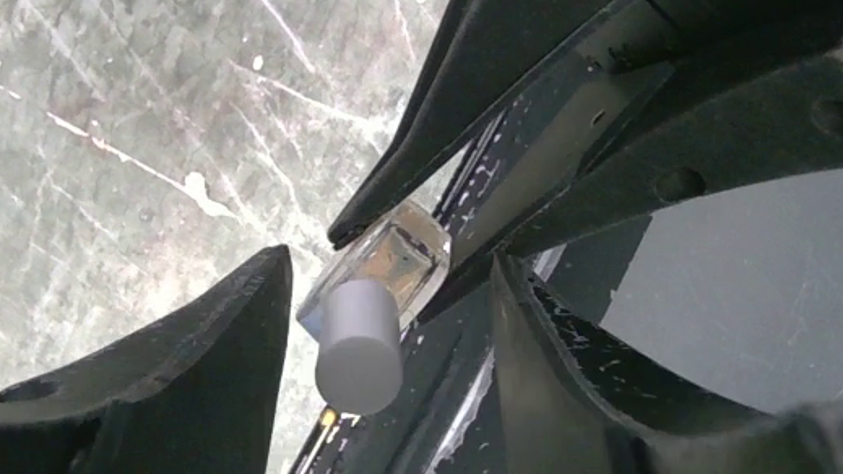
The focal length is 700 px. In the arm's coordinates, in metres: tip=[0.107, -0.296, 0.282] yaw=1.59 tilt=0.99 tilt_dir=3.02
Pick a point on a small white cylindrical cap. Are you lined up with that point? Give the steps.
Small white cylindrical cap: pixel (359, 370)
Where the gripper would land if it went straight down: (318, 249)
Error right in the image ≈ -0.010 m (as if seen from straight overhead; perspective puts the point's pixel right of the landing spot)
Error up in the image ≈ -0.018 m
Image right, in the arm's axes = (cos(yaw), sin(yaw)) = (cos(1.59), sin(1.59)) = (-0.019, 1.000)
Image up, in the arm's axes = (-sin(yaw), cos(yaw)) = (-1.000, -0.019)
Move = error right * image right + error up * image up = -0.010 * (-0.019, 1.000) + (-0.018) * (-1.000, -0.019) = (0.018, -0.010) m
New position = tip + move = (0.107, -0.296) + (0.018, -0.010) = (0.125, -0.306) m
Distance to move = sqrt(0.018^2 + (-0.010)^2) = 0.021 m
Lined up (within 0.02 m)? 0.021 >= 0.02, so no
